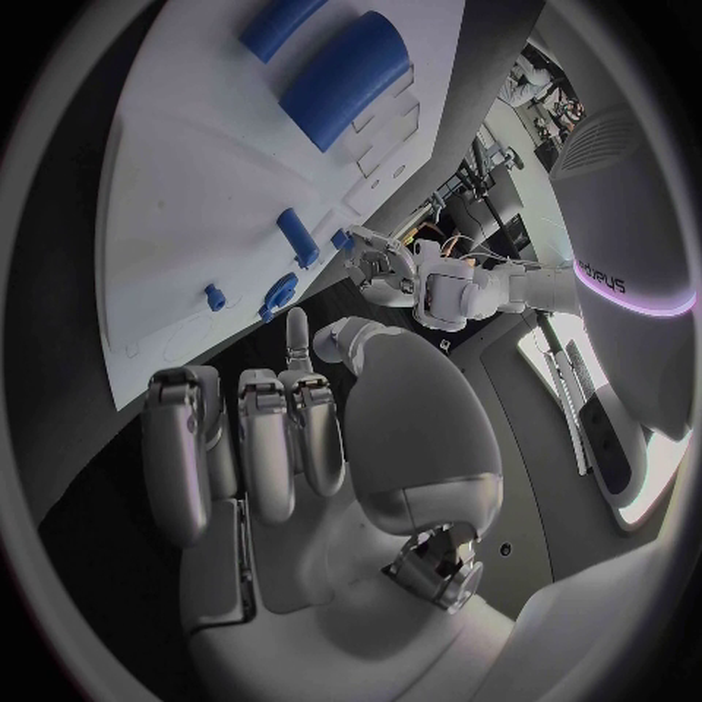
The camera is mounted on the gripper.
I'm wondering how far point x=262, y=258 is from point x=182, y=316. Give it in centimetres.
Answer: 8.3 centimetres
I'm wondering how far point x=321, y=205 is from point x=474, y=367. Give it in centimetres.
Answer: 304.8 centimetres
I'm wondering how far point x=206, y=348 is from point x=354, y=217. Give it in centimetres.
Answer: 27.0 centimetres
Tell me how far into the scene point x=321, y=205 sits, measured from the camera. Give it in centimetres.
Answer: Looks like 18.9 centimetres.
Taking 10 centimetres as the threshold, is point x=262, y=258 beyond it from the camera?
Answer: yep
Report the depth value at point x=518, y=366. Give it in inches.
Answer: About 75.3 inches from the camera.
